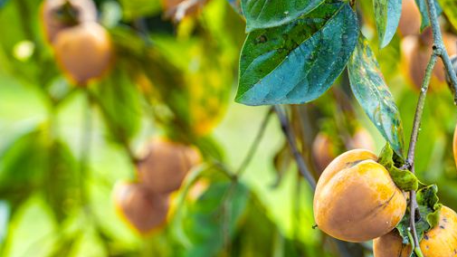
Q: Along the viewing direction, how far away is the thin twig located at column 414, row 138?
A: The camera sees the thin twig located at column 414, row 138 at a depth of 25.8 inches.
